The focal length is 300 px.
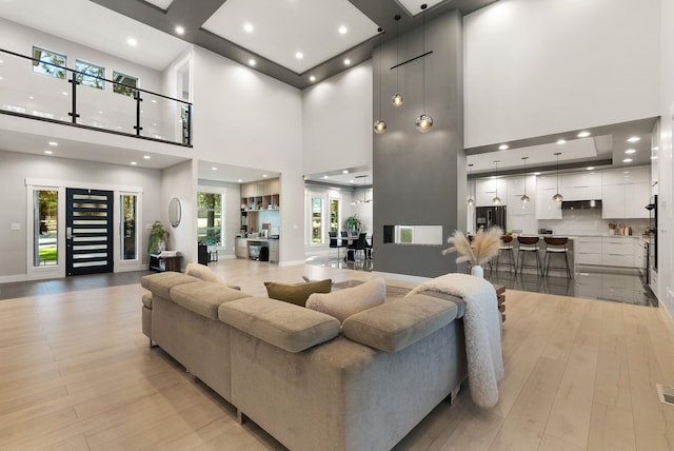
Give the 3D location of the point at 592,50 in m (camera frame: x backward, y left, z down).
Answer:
(-4.93, -4.12, -2.83)

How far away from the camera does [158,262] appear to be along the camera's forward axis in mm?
7973

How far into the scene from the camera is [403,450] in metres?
1.70

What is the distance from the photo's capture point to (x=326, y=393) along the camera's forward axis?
4.53ft

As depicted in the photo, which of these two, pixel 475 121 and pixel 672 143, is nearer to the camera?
pixel 672 143

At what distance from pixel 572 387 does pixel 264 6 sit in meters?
7.63

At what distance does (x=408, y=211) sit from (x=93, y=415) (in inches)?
232

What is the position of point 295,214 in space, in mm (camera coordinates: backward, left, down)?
(-9688, 1321, -351)

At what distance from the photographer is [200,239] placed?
10742 mm

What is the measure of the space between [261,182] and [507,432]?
32.9ft

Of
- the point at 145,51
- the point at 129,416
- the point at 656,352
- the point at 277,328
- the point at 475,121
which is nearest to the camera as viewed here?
the point at 277,328

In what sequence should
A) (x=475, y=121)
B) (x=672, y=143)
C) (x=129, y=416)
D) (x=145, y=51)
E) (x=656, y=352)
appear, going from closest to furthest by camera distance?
(x=129, y=416)
(x=656, y=352)
(x=672, y=143)
(x=475, y=121)
(x=145, y=51)

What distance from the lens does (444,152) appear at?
6195 millimetres

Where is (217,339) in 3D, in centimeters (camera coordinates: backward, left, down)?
(-211, 83, 79)

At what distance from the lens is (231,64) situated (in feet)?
26.6

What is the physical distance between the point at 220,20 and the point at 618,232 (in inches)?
466

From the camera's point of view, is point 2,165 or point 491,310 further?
point 2,165

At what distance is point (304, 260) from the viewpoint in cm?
1026

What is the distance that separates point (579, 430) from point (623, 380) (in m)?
1.04

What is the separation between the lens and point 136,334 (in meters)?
3.52

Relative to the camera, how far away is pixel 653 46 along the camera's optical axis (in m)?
4.48

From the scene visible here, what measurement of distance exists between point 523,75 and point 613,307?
4173 millimetres
